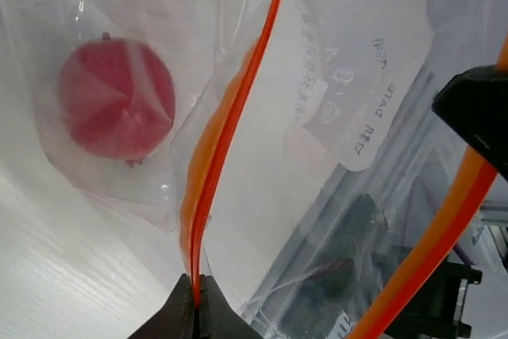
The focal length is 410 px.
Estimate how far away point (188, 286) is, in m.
0.124
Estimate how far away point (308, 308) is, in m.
0.462
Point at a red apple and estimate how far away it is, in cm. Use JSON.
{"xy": [116, 98], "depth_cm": 27.8}
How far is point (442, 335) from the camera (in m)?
0.349
